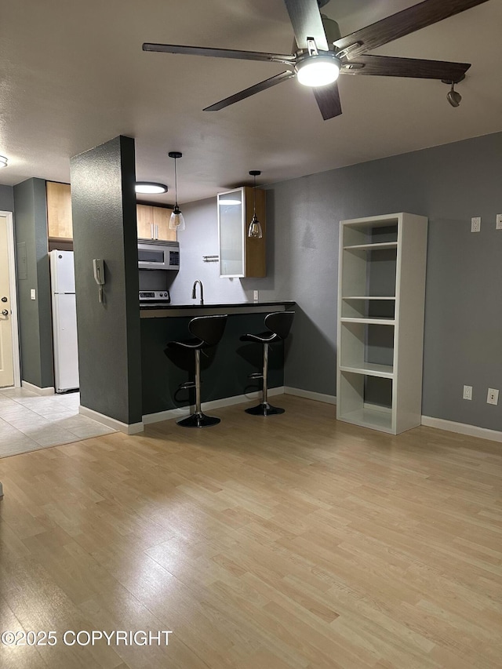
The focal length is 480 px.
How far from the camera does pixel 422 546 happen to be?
2238mm

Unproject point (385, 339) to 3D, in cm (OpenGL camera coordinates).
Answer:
(125, -4, -442)

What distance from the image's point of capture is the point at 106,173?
154 inches

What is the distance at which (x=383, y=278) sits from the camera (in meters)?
4.41

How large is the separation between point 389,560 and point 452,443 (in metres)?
1.84

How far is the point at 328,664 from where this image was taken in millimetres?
1533

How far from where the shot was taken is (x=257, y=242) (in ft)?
17.9

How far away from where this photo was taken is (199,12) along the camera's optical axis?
2.00 metres

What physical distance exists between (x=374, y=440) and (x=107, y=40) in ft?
10.4

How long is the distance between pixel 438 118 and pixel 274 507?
2.78 metres

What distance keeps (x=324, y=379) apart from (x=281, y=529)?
8.99ft

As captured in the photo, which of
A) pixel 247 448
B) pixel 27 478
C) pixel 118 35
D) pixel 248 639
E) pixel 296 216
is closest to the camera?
pixel 248 639

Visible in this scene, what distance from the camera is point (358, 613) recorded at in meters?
1.78

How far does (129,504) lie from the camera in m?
2.68

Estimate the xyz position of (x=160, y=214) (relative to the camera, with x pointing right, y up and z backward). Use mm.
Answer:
(-1237, 1638, -6492)

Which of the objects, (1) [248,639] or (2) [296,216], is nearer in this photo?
(1) [248,639]

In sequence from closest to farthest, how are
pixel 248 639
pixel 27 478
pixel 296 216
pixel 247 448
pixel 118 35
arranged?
1. pixel 248 639
2. pixel 118 35
3. pixel 27 478
4. pixel 247 448
5. pixel 296 216

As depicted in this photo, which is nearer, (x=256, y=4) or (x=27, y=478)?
(x=256, y=4)

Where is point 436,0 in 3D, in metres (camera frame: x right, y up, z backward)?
(0.57, 1.02, -1.46)

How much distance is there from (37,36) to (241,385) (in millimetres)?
3511

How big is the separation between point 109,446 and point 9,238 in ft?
11.0

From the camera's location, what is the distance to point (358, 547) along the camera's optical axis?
7.29ft

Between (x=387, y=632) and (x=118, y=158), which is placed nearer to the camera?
(x=387, y=632)
